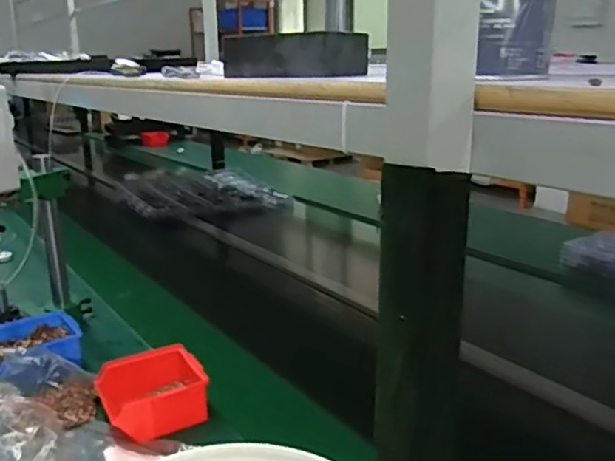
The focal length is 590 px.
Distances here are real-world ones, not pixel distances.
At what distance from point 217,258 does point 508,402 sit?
993 mm

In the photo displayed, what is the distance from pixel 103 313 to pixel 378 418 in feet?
2.91

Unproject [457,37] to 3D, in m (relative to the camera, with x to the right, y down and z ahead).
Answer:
(0.090, -0.116, 0.363)

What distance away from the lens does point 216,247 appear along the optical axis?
6.558 feet

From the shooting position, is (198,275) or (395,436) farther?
(198,275)

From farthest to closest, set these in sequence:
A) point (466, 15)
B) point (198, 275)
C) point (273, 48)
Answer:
1. point (198, 275)
2. point (273, 48)
3. point (466, 15)

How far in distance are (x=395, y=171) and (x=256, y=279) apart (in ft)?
5.37

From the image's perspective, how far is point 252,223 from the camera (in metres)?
2.04

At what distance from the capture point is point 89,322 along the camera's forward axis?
1164 mm

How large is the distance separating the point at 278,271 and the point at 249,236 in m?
0.16

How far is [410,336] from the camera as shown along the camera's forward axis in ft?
1.35

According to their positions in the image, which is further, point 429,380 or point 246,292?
point 246,292

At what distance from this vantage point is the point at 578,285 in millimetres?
1442

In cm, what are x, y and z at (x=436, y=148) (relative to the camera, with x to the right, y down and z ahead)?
(7.9, -5.0, 37.0)

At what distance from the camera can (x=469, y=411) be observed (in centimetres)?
159.6

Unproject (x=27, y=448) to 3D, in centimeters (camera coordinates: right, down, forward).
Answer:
(-32.2, 25.2, 66.6)

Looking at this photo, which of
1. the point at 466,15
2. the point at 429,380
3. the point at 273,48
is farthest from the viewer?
the point at 273,48

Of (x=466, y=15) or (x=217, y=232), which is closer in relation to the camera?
(x=466, y=15)

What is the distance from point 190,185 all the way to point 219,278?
19.71 inches

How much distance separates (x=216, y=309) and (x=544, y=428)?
1.04m

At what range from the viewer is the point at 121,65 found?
1172 millimetres

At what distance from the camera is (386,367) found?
0.43 meters

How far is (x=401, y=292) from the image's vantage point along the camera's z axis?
1.340 ft
